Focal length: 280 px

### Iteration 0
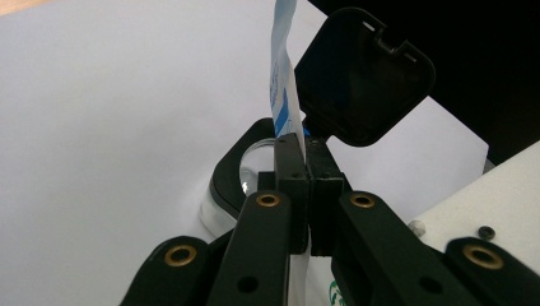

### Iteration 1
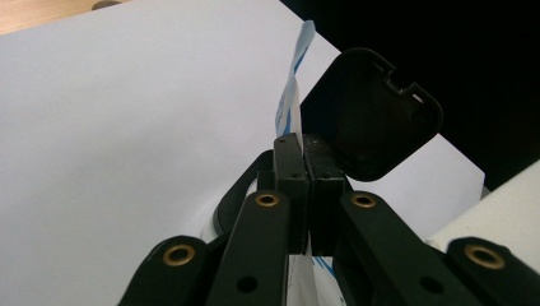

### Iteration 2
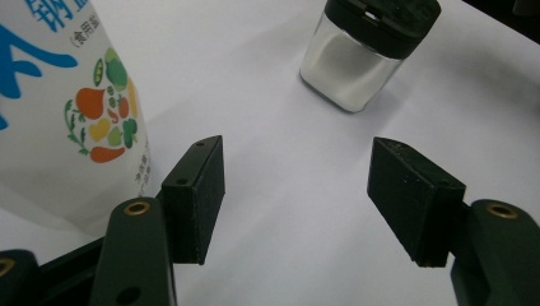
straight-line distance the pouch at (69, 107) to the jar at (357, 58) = 7.3 inches
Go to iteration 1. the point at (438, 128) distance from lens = 6.2 inches
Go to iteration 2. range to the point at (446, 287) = 7.3 inches
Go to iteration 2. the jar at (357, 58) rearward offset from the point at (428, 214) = 5.3 inches
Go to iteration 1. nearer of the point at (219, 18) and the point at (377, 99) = the point at (377, 99)
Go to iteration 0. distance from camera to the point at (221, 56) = 12.6 inches
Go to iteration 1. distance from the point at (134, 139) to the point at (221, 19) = 8.6 inches
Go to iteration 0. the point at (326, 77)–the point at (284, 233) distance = 5.3 inches
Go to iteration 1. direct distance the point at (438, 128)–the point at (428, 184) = 9.4 inches
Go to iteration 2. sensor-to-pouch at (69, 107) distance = 4.1 inches
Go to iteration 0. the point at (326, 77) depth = 7.0 inches
